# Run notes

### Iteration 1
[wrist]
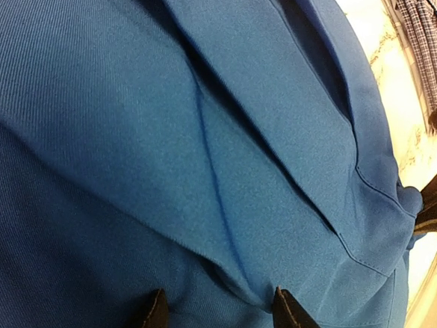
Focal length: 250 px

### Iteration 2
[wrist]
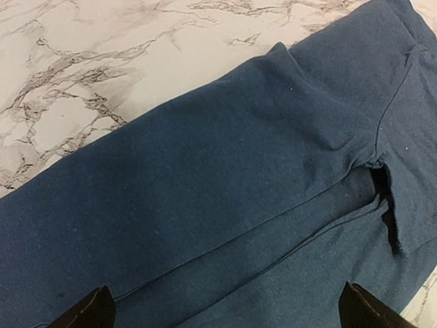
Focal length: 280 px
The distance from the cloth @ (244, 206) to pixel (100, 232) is 10 cm.
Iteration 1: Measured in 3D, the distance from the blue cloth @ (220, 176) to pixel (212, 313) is 6 cm.
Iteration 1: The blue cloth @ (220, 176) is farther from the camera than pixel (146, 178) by 2 cm.
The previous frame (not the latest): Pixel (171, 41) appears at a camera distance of 9 cm.
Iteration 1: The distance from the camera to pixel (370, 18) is 20 cm.
